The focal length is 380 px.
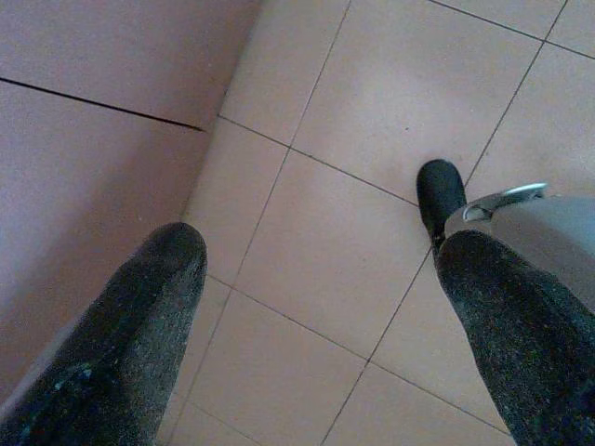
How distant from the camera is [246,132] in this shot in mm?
682

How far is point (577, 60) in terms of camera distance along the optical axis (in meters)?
0.54

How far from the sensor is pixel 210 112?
2.192ft

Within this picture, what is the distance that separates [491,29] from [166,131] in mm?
504

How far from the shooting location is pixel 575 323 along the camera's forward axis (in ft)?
0.20

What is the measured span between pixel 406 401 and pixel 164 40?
2.350ft

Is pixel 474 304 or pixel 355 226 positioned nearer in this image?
pixel 474 304

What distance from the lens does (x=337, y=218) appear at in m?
0.67

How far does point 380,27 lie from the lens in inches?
23.38

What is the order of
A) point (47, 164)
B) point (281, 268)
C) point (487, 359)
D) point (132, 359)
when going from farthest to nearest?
point (281, 268), point (47, 164), point (487, 359), point (132, 359)

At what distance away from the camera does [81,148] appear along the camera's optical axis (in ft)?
1.32

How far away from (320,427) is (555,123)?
2.317 ft

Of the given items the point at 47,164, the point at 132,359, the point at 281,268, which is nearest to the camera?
the point at 132,359

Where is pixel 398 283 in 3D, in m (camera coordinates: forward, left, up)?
(0.666, -0.171, -0.109)

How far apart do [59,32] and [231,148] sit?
0.39 meters

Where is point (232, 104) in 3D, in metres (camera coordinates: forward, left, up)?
(0.678, 0.122, 0.210)

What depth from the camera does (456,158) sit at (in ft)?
1.98

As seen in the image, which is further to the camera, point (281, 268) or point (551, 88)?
point (281, 268)

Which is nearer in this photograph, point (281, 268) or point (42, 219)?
point (42, 219)

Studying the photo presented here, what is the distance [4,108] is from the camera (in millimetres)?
303

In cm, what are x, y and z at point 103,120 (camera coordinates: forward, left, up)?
(41.2, 21.6, 11.1)

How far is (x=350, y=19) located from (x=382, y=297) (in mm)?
471

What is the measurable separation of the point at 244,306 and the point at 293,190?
25.9 centimetres
